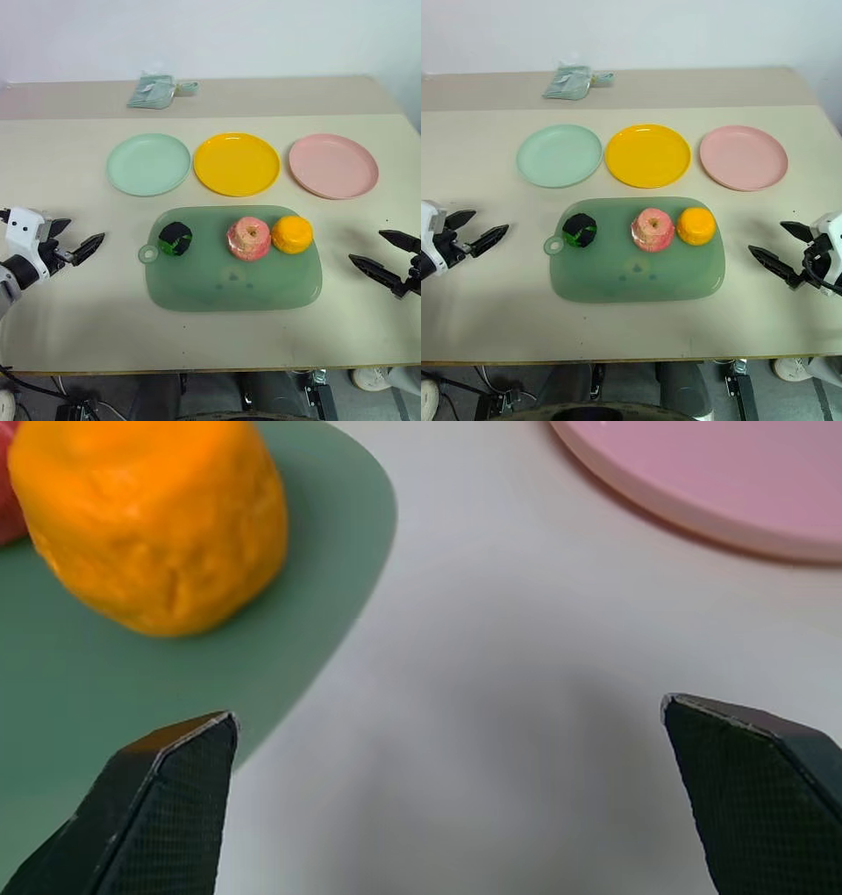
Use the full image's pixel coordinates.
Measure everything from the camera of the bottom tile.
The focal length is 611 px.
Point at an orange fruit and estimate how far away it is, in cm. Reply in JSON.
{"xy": [154, 495], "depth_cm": 13.5}
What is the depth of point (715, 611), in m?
0.189
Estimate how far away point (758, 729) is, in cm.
7.7
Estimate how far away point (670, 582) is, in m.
0.195
